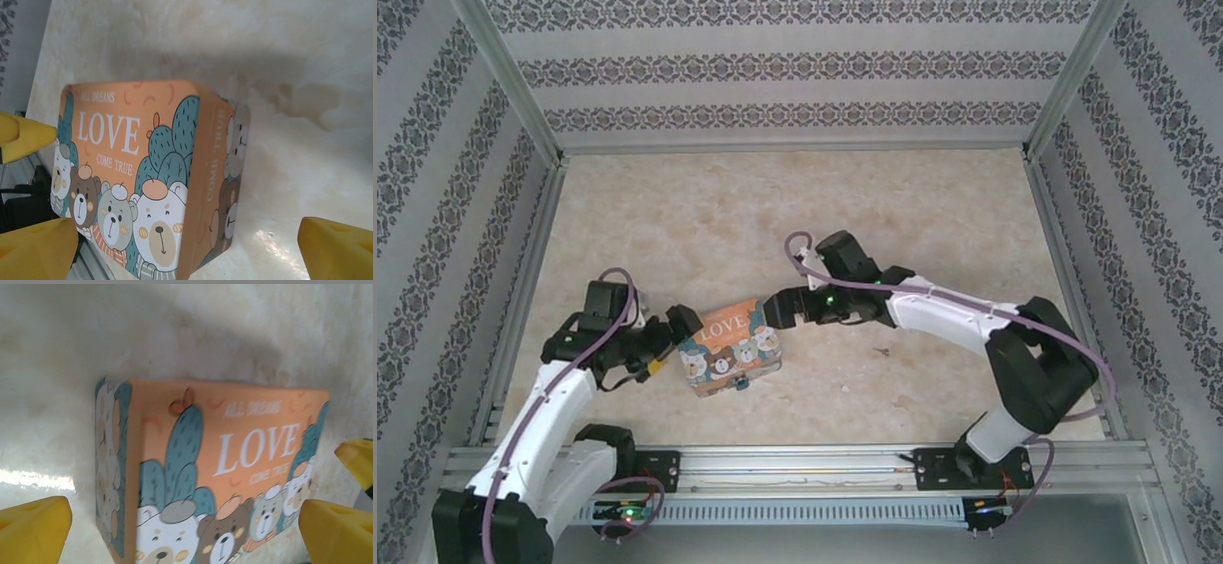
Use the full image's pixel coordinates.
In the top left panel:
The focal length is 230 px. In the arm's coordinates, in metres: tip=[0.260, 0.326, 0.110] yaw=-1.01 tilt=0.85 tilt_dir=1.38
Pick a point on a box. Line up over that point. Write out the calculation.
Box: at (146, 175)
Where the gripper would land: (271, 199)
Gap right in the image ≈ -0.052 m
Gap up in the image ≈ 0.019 m
Image right, in the arm's axes = (cos(yaw), sin(yaw)) = (cos(-1.01), sin(-1.01)) = (0.532, -0.847)
Image up, in the arm's axes = (-sin(yaw), cos(yaw)) = (0.847, 0.532)
Move = gap right * image right + gap up * image up = -0.052 * (0.532, -0.847) + 0.019 * (0.847, 0.532) = (-0.012, 0.054) m
New position = tip + move = (0.260, 0.326) + (-0.012, 0.054) = (0.248, 0.380) m
Distance to move = sqrt((-0.012)^2 + 0.054^2) = 0.055 m
Already lined up (within 0.02 m)? 0.055 >= 0.02, so no
